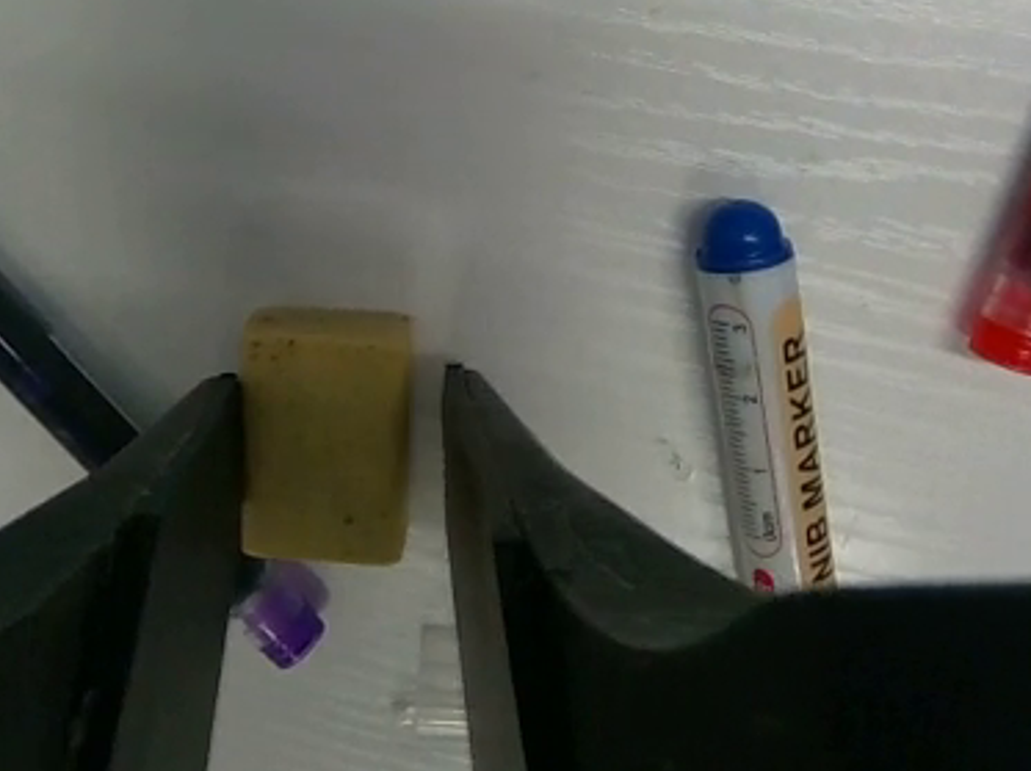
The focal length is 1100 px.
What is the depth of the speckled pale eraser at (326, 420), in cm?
14.6
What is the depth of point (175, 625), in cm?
9.4
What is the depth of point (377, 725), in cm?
16.5
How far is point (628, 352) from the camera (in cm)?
14.6
